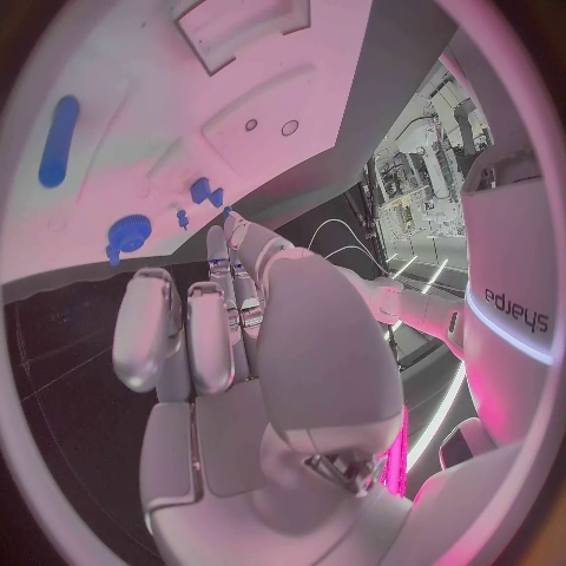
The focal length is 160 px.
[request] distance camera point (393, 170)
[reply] roughly 247.2 cm
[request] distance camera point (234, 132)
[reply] roughly 12.7 cm
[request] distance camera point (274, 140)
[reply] roughly 16.6 cm
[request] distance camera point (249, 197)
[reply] roughly 29.3 cm
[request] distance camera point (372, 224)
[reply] roughly 63.2 cm
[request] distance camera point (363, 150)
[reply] roughly 29.3 cm
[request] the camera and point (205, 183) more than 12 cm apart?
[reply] yes
